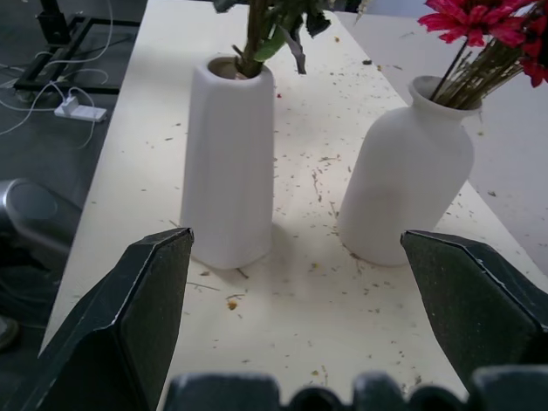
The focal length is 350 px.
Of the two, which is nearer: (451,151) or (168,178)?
(451,151)

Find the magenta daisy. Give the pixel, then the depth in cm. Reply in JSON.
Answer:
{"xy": [471, 13], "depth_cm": 17.1}

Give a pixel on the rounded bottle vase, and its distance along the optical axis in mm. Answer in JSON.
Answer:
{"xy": [410, 182], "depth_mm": 227}

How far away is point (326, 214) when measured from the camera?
1.063ft

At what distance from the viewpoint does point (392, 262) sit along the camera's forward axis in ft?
0.927

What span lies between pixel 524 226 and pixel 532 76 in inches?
9.08

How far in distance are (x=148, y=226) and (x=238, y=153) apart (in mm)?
126

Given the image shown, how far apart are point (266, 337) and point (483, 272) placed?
0.186m

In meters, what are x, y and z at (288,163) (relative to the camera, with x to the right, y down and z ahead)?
(0.016, -0.045, 0.369)

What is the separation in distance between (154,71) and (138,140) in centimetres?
16.5

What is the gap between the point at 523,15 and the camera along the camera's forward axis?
168mm

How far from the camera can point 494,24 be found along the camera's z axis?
17.5cm

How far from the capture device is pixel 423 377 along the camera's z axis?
228 mm

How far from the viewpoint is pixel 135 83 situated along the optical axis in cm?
44.7

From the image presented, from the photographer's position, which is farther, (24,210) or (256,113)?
(24,210)

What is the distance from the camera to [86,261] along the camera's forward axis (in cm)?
25.4

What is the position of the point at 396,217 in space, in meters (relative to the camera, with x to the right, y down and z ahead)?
(0.088, 0.009, 0.247)

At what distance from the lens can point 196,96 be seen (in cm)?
18.9
